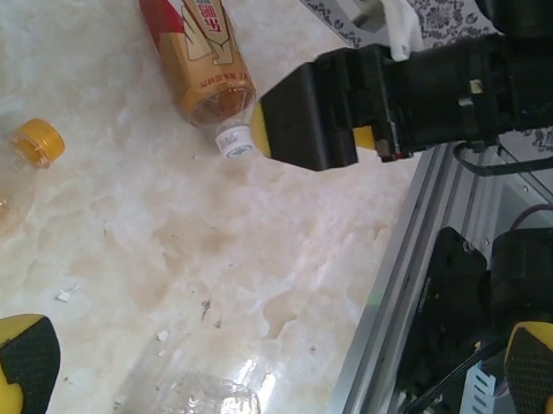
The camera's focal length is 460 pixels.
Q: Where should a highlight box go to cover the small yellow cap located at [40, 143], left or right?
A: left
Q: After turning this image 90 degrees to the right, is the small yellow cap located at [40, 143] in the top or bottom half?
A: top
